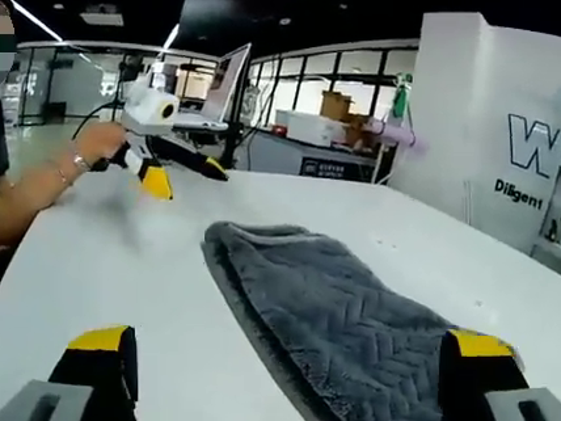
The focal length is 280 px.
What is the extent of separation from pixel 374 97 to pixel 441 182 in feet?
6.153

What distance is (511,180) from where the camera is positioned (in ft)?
5.906

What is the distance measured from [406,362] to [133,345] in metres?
0.191

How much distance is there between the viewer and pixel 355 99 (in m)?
3.819

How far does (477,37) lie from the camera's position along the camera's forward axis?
5.558 ft

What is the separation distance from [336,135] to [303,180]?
1714 mm

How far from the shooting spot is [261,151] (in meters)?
2.632

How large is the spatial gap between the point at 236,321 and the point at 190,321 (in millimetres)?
43

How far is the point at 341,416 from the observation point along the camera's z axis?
134 mm

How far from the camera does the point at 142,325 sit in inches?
7.99

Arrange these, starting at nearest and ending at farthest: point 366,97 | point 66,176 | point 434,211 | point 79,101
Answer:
point 66,176 → point 434,211 → point 366,97 → point 79,101

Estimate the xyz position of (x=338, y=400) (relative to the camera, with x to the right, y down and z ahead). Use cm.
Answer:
(3.5, 12.0, 14.1)

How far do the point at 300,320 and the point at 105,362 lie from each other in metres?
0.169

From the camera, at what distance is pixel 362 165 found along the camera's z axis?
2.569 m

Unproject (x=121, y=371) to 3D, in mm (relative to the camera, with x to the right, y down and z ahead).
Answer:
(-51, 52, 66)

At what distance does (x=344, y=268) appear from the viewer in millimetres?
310

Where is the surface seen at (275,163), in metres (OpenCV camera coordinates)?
(-0.042, -0.424, 2.470)

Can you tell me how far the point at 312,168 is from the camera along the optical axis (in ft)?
7.663

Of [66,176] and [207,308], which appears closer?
[207,308]

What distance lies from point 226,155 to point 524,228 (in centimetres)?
244.6

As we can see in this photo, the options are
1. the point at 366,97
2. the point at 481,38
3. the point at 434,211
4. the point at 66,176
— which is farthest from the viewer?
the point at 366,97

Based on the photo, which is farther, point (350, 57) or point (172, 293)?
point (350, 57)

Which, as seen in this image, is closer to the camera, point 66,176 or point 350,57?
point 66,176
